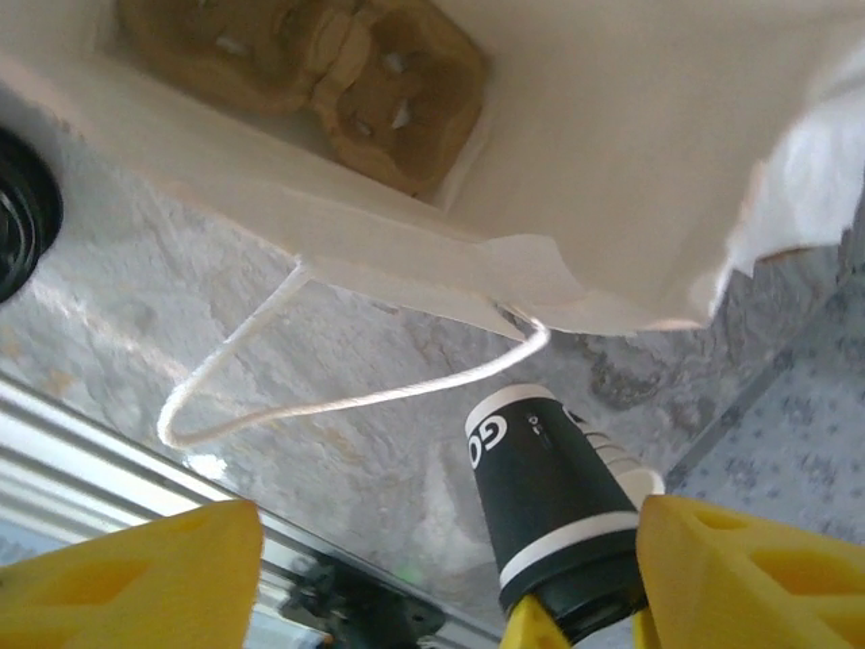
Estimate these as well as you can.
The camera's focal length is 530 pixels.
Is the brown pulp tray located at 311,68 to your left, gripper-wise? (yes/no) -> yes
What depth does the camera see the brown pulp tray located at 311,68 at in mm? Roughly is fine. Leave out the unit. -> 300
